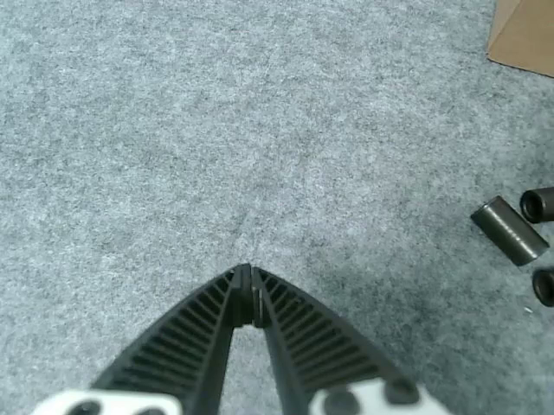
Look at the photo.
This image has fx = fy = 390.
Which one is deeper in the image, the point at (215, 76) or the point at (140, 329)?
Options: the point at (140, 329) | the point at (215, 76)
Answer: the point at (215, 76)
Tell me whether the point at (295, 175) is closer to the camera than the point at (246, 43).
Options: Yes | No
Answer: Yes
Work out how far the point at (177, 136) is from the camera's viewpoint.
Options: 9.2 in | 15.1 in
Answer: 9.2 in
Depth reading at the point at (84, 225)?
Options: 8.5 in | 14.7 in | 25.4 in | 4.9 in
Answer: 8.5 in
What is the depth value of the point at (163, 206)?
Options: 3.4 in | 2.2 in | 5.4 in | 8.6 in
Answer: 8.6 in
